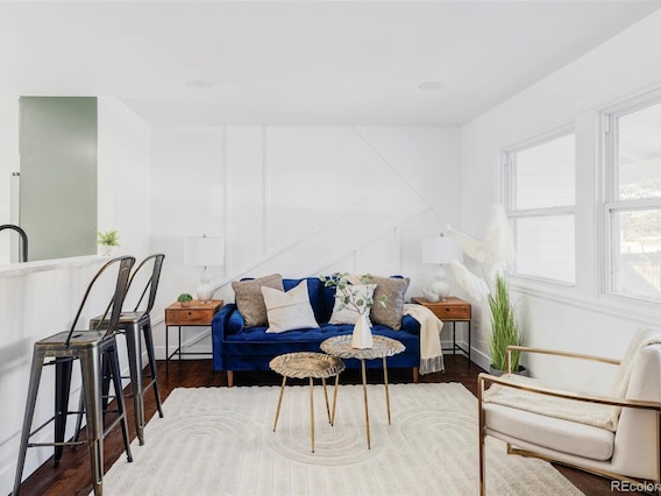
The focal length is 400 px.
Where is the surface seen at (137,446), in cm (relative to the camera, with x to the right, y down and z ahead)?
(-123, 127, 252)

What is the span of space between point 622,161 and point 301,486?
2804 millimetres

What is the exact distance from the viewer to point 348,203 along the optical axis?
15.3 feet

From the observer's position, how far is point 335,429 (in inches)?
109

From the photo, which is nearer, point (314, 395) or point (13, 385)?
point (13, 385)

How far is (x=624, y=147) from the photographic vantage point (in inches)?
106

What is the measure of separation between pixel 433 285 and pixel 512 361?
3.77 ft

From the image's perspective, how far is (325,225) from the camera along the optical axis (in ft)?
15.2

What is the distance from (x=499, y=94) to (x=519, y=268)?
5.23 feet

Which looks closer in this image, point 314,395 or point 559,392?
point 559,392

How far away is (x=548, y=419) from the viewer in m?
1.94

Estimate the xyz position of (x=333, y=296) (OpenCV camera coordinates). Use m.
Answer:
(0.03, 0.51, 4.24)

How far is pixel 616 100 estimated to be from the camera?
259 cm

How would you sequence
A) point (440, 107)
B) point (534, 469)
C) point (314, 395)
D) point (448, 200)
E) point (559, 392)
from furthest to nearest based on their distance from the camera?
point (448, 200) > point (440, 107) > point (314, 395) > point (534, 469) > point (559, 392)

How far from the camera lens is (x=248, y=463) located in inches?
92.1

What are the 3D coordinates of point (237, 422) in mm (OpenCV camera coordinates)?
(-666, 1249, 2860)

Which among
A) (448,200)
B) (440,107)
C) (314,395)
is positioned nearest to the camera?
(314,395)

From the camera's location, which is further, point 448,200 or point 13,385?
point 448,200

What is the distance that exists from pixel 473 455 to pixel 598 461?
31.0 inches

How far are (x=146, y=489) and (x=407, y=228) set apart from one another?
3560 millimetres

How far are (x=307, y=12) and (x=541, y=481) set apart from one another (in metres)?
2.86

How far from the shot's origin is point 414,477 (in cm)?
224

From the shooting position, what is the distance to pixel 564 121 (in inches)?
121
